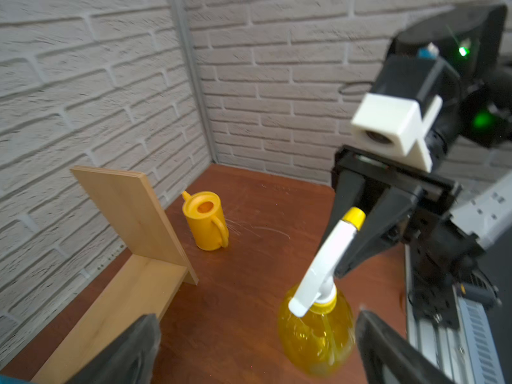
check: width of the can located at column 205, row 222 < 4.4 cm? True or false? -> False
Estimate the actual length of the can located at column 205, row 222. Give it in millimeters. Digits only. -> 148
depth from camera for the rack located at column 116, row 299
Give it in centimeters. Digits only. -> 42.4
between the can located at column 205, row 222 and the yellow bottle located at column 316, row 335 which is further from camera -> can
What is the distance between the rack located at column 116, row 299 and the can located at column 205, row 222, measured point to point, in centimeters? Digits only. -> 22.3
